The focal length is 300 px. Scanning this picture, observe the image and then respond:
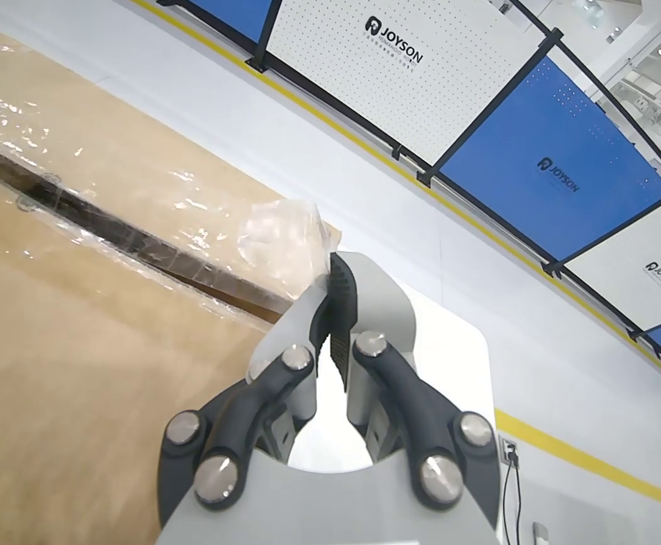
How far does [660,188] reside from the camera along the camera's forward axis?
1883 millimetres

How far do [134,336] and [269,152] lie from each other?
61.02 inches

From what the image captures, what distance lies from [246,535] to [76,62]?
1.853m

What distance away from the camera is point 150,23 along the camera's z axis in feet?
5.316

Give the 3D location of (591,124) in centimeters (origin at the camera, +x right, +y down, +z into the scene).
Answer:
(168.9, -95.0, 176.4)

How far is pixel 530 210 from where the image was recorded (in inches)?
91.04

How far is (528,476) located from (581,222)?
6.423ft

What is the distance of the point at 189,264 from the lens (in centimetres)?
18.5

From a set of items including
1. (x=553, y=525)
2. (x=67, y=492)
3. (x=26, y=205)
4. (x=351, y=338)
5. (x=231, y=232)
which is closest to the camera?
(x=351, y=338)

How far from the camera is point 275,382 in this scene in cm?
7.9

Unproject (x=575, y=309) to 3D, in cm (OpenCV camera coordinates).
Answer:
(202.7, 32.8, 238.3)

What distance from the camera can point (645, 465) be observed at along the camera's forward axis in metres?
1.765

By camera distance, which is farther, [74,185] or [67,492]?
[74,185]

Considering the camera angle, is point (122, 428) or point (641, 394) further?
point (641, 394)

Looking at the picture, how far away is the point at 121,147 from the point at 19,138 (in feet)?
0.169

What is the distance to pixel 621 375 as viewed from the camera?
7.296 ft

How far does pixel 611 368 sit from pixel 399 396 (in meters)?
3.129

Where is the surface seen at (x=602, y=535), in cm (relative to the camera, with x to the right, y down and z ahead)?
(128.3, 125.3, 128.9)

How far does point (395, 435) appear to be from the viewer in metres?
0.072

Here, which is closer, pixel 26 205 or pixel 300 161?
pixel 26 205

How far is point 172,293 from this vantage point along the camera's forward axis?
0.164m

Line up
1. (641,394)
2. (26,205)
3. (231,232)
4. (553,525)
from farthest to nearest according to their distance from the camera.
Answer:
(641,394), (553,525), (231,232), (26,205)

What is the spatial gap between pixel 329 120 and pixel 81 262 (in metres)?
2.139
